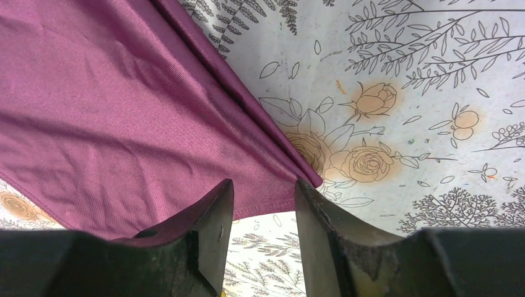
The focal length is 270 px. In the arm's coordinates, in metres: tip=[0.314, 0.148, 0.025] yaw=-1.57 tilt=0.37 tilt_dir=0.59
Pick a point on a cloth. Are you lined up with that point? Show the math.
Cloth: at (135, 123)
Going straight down, the gripper lands at: (269, 167)
Gap right in the picture ≈ -0.087 m
Gap up in the picture ≈ 0.020 m
Picture right, in the arm's axes = (cos(yaw), sin(yaw)) = (cos(-1.57), sin(-1.57)) = (0.001, -1.000)
Picture up, in the arm's axes = (-sin(yaw), cos(yaw)) = (1.000, 0.001)
Move = gap right × picture right + gap up × picture up = -0.087 × (0.001, -1.000) + 0.020 × (1.000, 0.001) = (0.020, 0.087) m
New position = tip + move = (0.314, 0.148) + (0.020, 0.087) = (0.334, 0.235) m
Distance to move = √(0.020² + 0.087²) = 0.089 m
Lined up (within 0.02 m)? 0.089 ≥ 0.02, so no
